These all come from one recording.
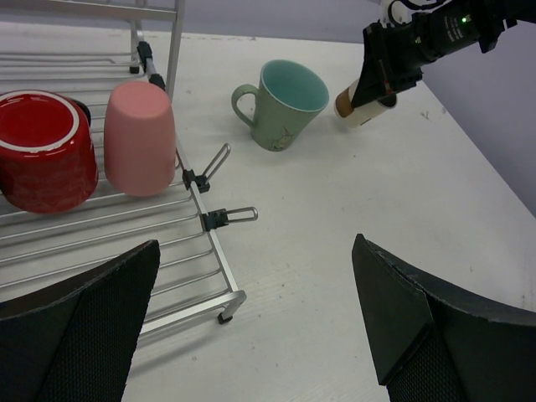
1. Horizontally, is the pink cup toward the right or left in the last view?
left
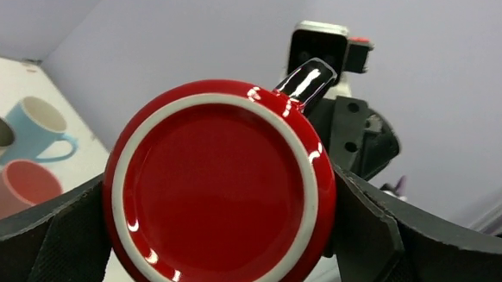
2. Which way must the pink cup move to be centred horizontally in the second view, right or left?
right
